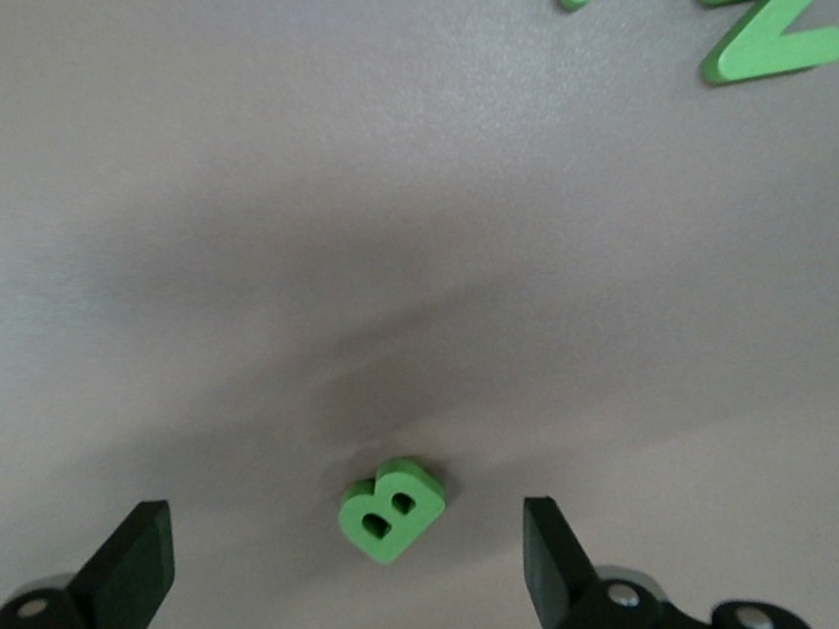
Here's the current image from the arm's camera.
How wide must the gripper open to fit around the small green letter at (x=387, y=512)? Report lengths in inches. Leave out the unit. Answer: 1.3
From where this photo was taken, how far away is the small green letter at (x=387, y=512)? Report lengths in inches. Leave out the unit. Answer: 7.6
